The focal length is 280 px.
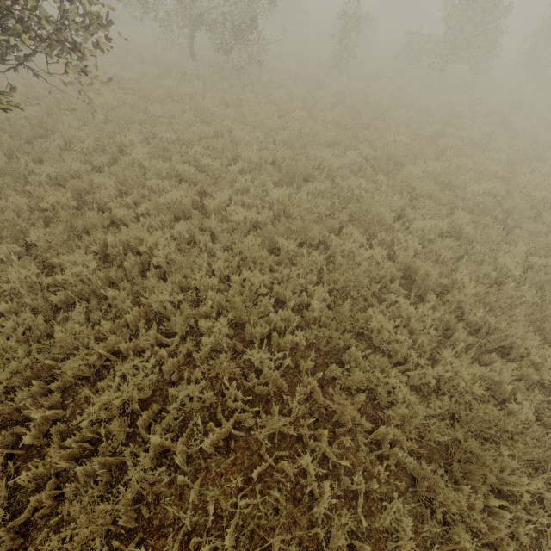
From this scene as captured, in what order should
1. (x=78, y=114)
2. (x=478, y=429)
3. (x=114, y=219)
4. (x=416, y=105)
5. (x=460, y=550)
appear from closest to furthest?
(x=460, y=550) < (x=478, y=429) < (x=114, y=219) < (x=78, y=114) < (x=416, y=105)

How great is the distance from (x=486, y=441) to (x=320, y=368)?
2.34 m

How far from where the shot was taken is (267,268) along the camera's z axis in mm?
5320

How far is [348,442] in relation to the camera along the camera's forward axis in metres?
3.47

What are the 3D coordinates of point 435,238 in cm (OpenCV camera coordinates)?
(366, -86, 631)

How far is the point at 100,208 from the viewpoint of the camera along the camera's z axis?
6363 millimetres

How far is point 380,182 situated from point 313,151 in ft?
7.30

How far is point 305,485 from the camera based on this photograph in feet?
10.5

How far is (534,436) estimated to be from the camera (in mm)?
3539

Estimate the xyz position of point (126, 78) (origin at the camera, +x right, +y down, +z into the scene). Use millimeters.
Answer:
(-6431, -8519, 11930)

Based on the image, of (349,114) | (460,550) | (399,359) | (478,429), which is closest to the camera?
(460,550)

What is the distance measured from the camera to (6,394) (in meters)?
3.44

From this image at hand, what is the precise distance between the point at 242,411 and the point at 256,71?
16.4 m

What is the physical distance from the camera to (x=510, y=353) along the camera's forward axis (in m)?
4.63

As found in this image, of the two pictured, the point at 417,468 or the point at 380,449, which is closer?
the point at 417,468

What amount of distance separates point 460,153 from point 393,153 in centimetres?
257

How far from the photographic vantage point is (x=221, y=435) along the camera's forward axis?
3357 millimetres

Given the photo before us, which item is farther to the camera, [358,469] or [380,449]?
[380,449]

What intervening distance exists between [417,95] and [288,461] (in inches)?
679

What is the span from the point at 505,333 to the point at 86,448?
593 cm

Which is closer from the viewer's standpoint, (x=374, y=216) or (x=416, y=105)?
(x=374, y=216)

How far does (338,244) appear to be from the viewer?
19.3ft

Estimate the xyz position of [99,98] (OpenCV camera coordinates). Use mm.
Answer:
(-6096, -6126, 9539)
